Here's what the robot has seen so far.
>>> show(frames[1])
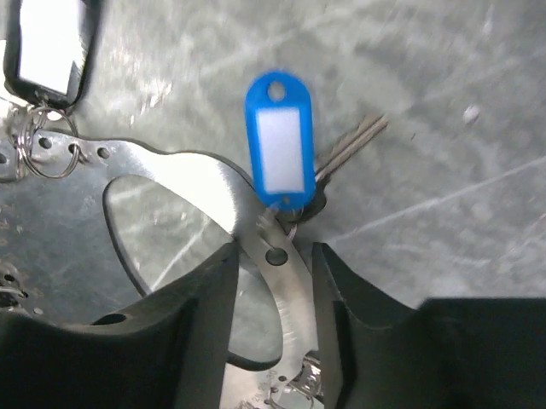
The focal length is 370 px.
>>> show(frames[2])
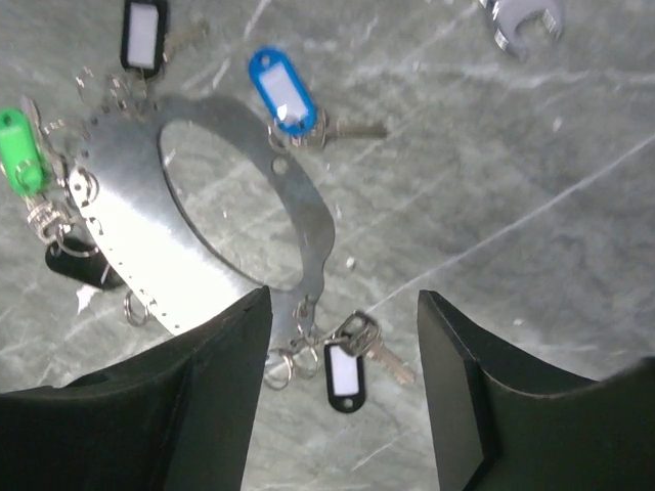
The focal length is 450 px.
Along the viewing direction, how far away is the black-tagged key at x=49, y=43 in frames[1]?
~4.6 inches
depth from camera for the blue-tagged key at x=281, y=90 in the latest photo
~9.2 inches
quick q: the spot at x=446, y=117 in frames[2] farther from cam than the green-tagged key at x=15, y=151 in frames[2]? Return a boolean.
false
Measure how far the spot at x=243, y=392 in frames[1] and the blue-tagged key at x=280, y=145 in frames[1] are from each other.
~5.4 inches
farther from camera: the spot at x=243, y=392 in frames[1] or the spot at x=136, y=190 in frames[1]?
the spot at x=243, y=392 in frames[1]
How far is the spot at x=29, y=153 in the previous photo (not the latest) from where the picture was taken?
~5.3 inches
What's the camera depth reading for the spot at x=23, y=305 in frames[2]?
~11.1 inches
